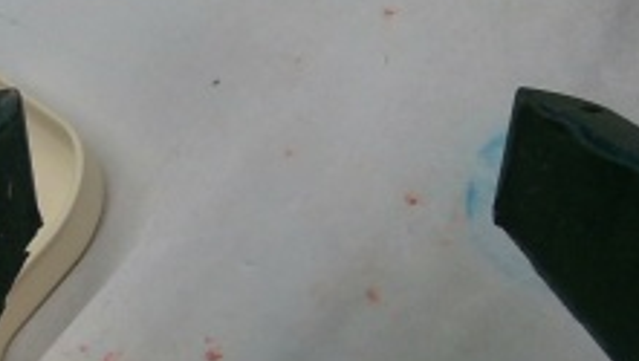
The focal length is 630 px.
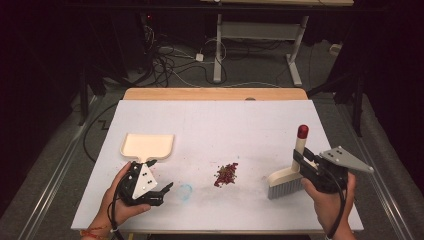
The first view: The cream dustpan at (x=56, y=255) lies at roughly nineteen centimetres from the camera.
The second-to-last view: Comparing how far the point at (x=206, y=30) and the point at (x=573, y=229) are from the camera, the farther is the point at (x=206, y=30).
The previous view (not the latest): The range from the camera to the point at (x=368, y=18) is twenty-two centimetres.
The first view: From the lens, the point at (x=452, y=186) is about eighteen centimetres away.
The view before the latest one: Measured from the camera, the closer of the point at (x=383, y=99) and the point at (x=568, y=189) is the point at (x=568, y=189).
